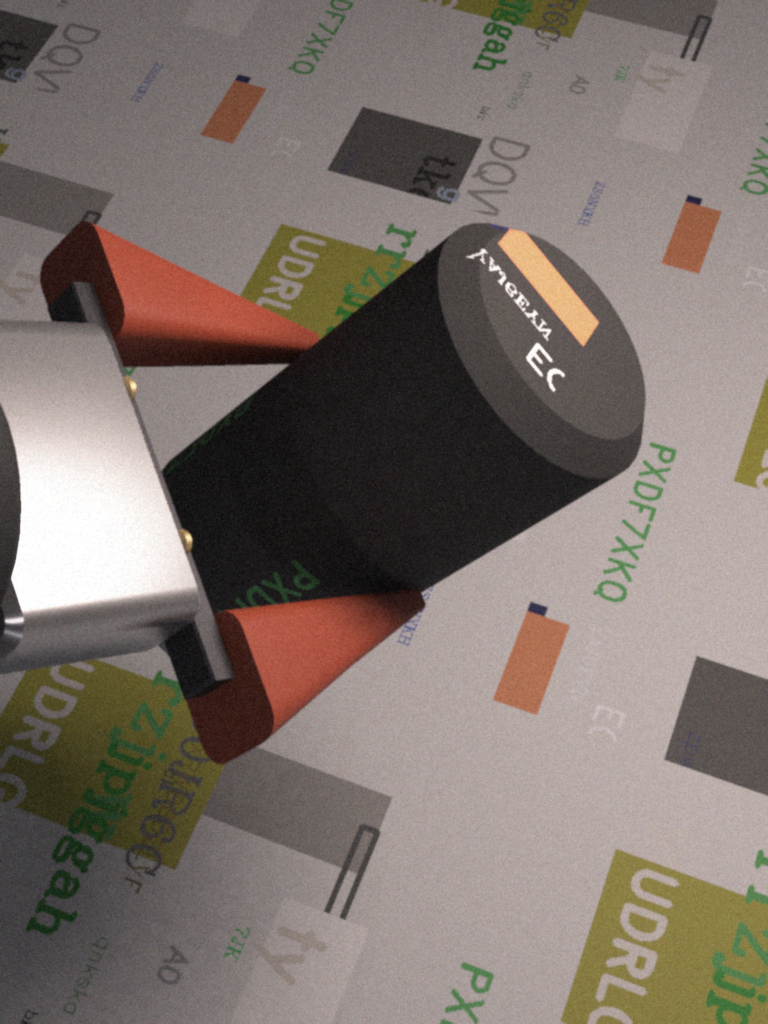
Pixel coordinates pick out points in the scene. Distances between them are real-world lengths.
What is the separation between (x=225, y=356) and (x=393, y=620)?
72 millimetres

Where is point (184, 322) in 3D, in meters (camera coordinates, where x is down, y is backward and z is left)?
(-0.041, -0.318, 0.043)

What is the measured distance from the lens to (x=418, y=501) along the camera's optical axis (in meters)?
0.31

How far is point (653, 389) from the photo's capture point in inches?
22.25

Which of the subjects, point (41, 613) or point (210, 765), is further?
point (210, 765)

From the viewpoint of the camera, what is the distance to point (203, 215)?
2.019ft

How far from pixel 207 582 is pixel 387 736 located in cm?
16.2

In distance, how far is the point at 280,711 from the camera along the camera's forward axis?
284 mm

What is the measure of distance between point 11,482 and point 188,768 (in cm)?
26.1

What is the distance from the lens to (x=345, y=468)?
1.032 feet

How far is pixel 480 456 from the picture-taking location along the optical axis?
0.979 feet

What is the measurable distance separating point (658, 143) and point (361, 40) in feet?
0.47

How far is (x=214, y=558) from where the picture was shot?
1.127 ft

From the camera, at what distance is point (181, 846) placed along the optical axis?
0.47 metres

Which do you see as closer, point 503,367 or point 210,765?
point 503,367

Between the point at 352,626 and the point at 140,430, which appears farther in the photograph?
the point at 352,626

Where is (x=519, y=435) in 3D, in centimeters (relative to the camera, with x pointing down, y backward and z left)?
(-1.5, -29.3, -2.7)
